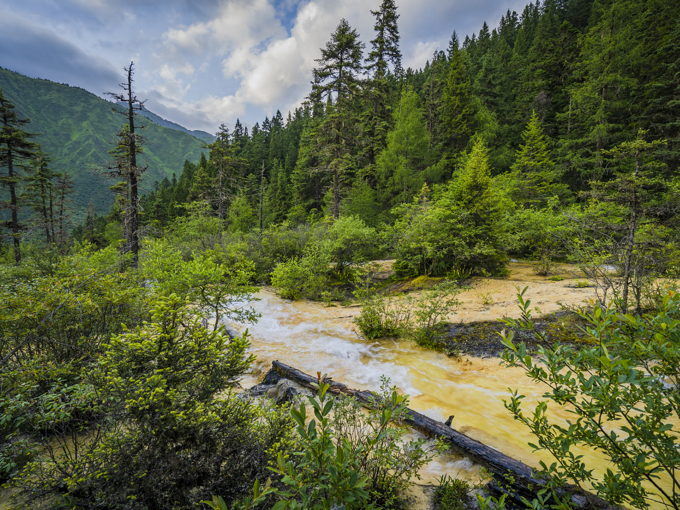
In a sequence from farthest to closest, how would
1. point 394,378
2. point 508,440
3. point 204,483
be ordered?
point 394,378, point 508,440, point 204,483

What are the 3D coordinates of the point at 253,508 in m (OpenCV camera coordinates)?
(-0.69, 2.07, 2.17)

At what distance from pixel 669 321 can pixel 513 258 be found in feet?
54.1

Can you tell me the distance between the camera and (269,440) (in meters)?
2.50

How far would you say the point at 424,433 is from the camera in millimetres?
3551

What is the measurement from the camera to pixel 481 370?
5675 millimetres

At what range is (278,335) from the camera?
8081 mm

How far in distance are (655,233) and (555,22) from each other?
3549cm

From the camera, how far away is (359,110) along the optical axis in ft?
93.0

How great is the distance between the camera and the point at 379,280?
13551mm

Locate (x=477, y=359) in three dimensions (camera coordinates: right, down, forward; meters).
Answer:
(3.26, 2.47, 5.96)

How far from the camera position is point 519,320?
1511 millimetres

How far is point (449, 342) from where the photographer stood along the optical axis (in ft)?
22.1

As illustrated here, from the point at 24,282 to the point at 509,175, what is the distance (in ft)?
72.7

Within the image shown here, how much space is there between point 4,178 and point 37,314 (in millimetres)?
21275

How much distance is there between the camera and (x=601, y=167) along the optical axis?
16.1m

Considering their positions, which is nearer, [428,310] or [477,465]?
[477,465]

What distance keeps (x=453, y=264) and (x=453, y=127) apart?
51.3 feet

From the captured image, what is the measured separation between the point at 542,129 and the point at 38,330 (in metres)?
27.2

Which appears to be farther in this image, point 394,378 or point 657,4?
point 657,4

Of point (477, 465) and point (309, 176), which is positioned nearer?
point (477, 465)

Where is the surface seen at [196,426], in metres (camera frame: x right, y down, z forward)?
(-1.23, 1.50, 2.35)

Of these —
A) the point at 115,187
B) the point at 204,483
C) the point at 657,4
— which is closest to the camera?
the point at 204,483
